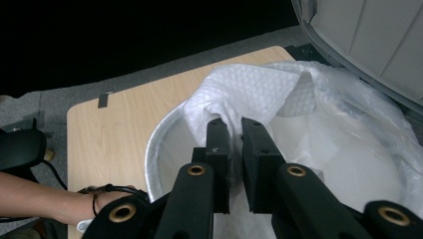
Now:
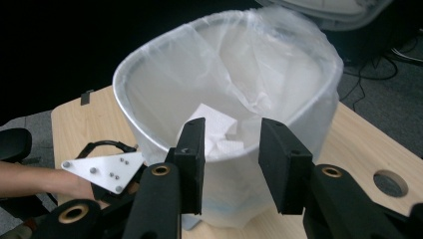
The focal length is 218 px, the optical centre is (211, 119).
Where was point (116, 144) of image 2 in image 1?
[136, 192]
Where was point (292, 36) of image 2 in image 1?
[366, 117]
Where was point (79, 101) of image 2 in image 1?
[96, 102]
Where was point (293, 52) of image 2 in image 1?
[362, 134]
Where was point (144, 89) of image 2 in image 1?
[177, 153]
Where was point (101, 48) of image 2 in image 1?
[122, 31]
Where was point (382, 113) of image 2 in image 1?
hidden
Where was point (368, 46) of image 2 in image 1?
hidden
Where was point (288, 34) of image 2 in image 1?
[361, 113]
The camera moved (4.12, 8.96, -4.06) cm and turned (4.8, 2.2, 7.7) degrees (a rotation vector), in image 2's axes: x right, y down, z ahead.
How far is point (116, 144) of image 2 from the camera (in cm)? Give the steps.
In image 1: (136, 192)
Lens distortion: small
Corrected for the turn = (136, 192) rotated by (-4.8, -2.2, -7.7) degrees = (136, 225)
Disparity in y = 225 - 144 = 81 px
Pixels from centre = 225 - 119 = 106 px
Depth = (focal length * move down - pixels from centre * move ahead) / disparity = (218 * 8.96 - 106 * (-4.06)) / 81 = (1953.28 - (-430.36)) / 81 = 2383.64 / 81 = 29.4 cm
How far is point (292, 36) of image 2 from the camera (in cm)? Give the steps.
In image 1: (366, 117)
Lens distortion: small
Corrected for the turn = (366, 117) rotated by (-4.8, -2.2, -7.7) degrees = (353, 115)
Disparity in y = 115 - 36 = 79 px
Pixels from centre = 115 - 119 = -4 px
Depth = (focal length * move down - pixels from centre * move ahead) / disparity = (218 * 8.96 - (-4) * (-4.06)) / 79 = (1953.28 - 16.24) / 79 = 1937.04 / 79 = 24.5 cm
